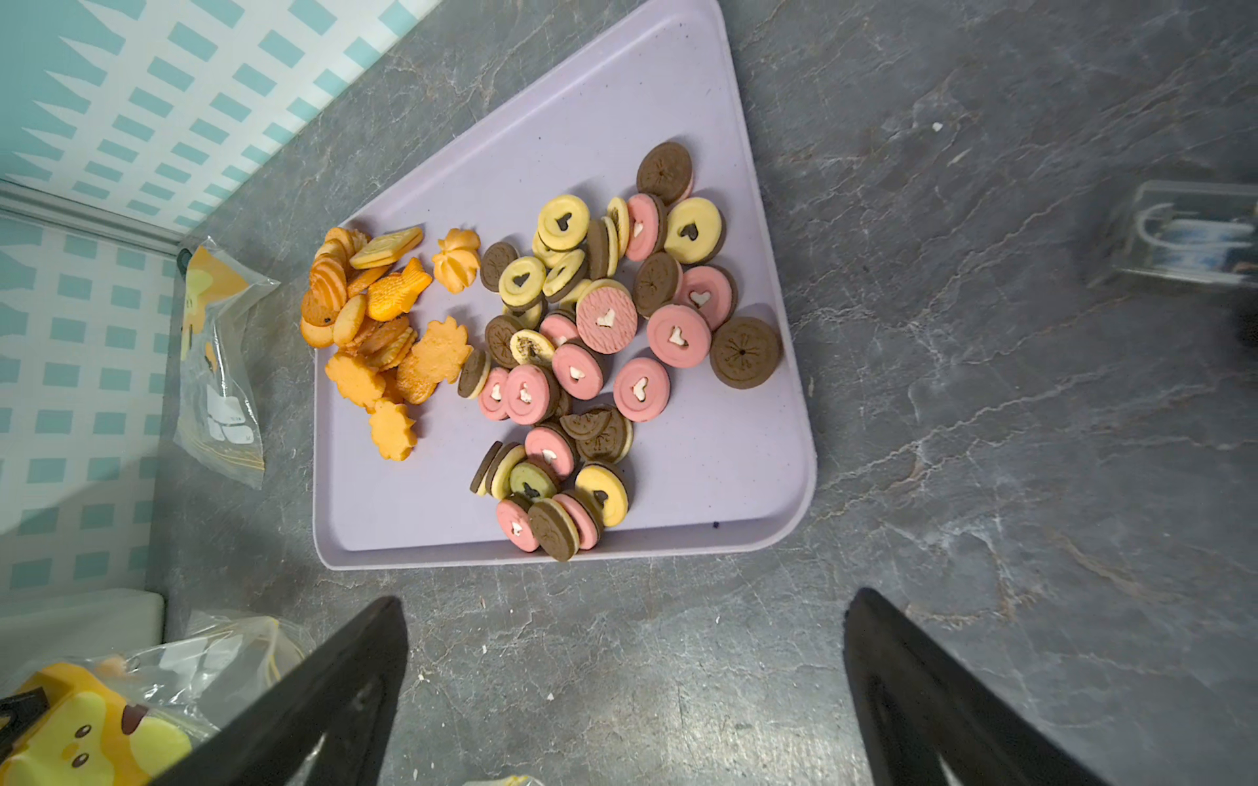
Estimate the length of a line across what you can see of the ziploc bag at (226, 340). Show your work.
True size: about 21.1 cm
Endpoints: (217, 470), (233, 258)
Size in pixels = sqrt((233 - 217)^2 + (470 - 258)^2) = 213 px
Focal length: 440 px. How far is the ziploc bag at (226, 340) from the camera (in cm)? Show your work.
Depth = focal length * true size / size in pixels = 440 * 21.1 / 213 = 43.6 cm
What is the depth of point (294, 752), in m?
0.066
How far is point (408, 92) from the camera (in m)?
0.384
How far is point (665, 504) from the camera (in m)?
0.218
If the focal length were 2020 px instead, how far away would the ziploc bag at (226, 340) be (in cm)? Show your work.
Depth = focal length * true size / size in pixels = 2020 * 21.1 / 213 = 200.1 cm
